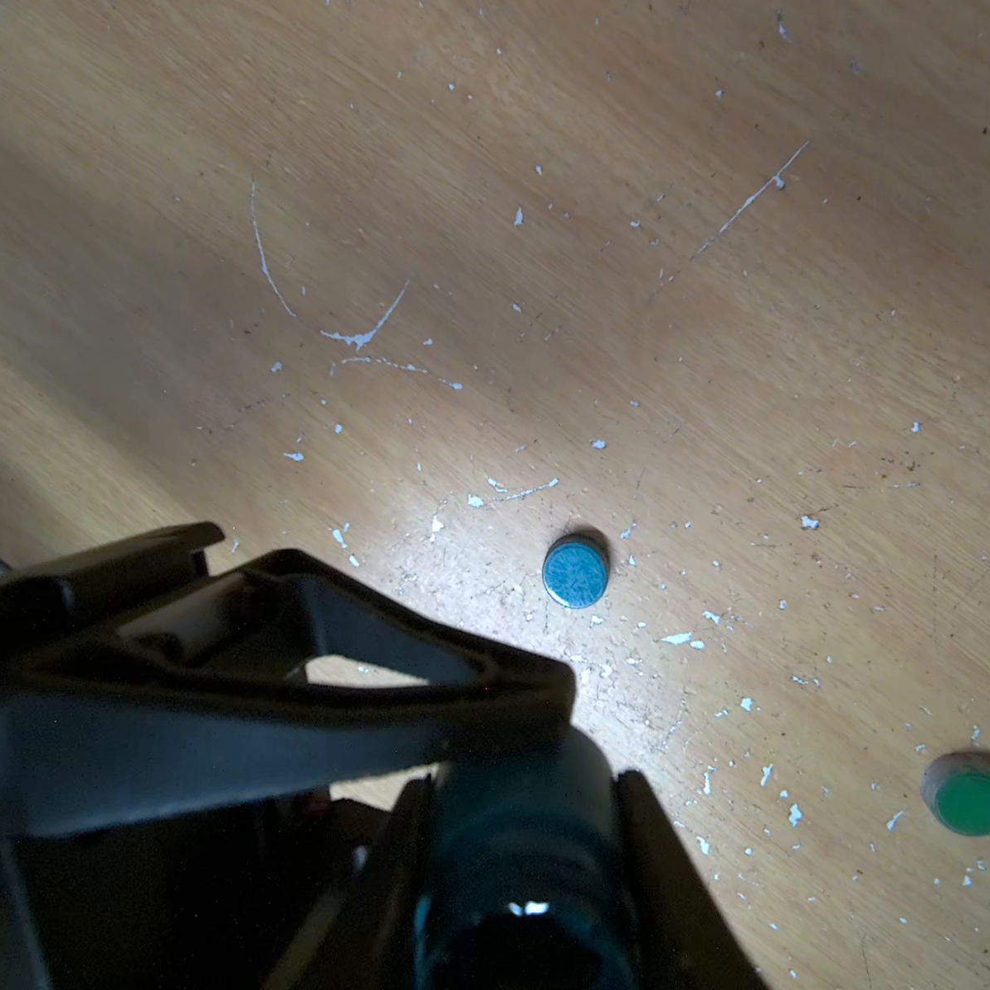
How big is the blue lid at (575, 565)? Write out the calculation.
True size ~ 3.4 cm
Edge pixels: (575, 536), (575, 608)
Size in pixels = 608 - 536 = 72 px
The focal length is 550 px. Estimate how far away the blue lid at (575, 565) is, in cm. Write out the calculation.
Distance from the camera = focal length * true size / size in pixels = 550 * 3.4 / 72 = 26.0 cm
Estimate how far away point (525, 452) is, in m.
0.280
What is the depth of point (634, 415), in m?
0.266
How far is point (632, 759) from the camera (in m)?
0.298
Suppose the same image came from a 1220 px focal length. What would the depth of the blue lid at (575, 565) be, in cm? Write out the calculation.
Distance from the camera = focal length * true size / size in pixels = 1220 * 3.4 / 72 = 57.6 cm
